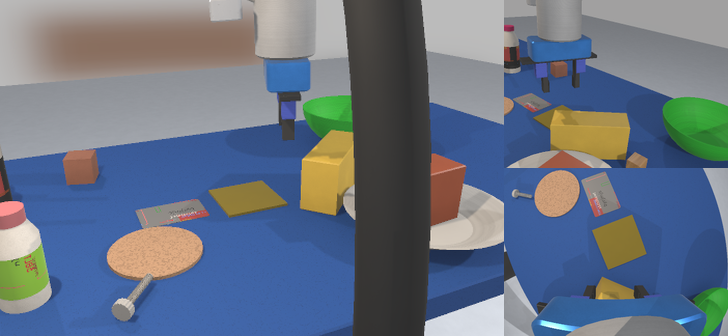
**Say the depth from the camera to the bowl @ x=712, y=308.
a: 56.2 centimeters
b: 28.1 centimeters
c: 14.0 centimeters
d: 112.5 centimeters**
b

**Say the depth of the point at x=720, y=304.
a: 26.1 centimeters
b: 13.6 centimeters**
a

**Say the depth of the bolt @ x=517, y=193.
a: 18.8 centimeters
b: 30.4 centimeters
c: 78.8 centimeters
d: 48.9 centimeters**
a

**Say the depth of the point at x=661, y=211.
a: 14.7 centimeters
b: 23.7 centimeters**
b

